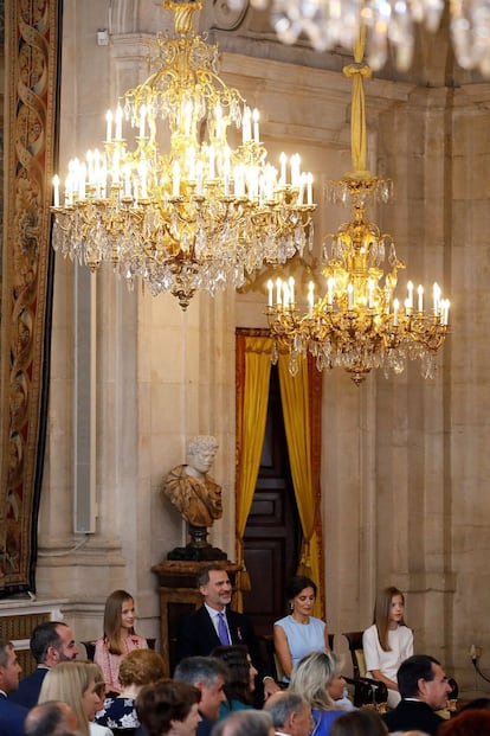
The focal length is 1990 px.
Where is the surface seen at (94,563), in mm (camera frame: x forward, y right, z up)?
(13889, -1051, -1360)

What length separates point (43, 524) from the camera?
1391cm

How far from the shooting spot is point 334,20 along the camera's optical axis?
3.83 metres

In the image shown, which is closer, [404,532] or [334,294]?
[334,294]

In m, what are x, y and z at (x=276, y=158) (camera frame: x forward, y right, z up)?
(15.77, 0.25, 1.66)

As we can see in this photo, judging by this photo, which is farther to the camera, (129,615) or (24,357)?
(24,357)

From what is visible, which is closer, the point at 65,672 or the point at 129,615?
the point at 65,672

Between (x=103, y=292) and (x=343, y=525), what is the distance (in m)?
3.37

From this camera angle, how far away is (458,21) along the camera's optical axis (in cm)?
380

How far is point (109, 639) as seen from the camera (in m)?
11.4

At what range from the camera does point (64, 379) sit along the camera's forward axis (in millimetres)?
14013

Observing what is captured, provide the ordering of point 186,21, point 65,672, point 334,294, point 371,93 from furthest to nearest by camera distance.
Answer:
point 371,93
point 334,294
point 186,21
point 65,672

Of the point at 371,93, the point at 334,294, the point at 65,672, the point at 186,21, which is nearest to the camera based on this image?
the point at 65,672

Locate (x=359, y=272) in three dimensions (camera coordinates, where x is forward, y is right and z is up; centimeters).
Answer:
(1370, 78, 66)

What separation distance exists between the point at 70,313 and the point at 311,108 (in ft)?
10.1

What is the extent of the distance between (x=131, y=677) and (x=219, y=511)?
5.14 meters

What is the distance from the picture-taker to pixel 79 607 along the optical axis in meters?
13.8

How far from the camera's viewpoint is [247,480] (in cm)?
1548

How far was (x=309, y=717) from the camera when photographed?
23.1 ft

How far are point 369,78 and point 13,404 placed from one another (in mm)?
4364

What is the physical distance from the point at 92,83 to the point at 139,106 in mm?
2812

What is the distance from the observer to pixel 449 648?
1658 cm

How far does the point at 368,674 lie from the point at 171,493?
2.03 metres
